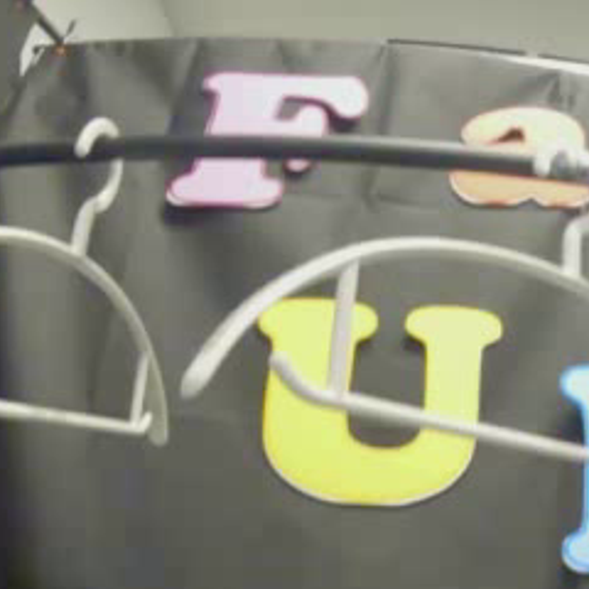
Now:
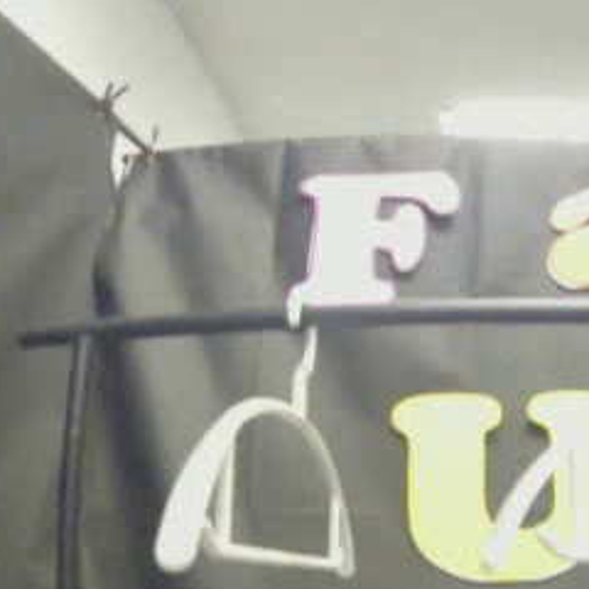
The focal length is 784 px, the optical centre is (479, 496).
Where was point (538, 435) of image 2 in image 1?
[414, 350]
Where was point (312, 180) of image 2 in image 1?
[218, 76]
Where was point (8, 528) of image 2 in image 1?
out of view
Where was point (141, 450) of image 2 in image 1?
out of view
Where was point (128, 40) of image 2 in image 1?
out of view
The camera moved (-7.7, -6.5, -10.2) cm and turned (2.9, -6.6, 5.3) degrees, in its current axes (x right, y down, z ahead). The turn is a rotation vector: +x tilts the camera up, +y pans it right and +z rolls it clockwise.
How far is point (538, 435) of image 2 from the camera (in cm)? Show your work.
Match in image 1: (414, 350)
Lens distortion: too large to triangulate
Estimated depth ≈ 118.9 cm
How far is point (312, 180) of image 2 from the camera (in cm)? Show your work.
Match in image 1: (218, 76)
Lens distortion: too large to triangulate
Estimated depth ≈ 131.1 cm
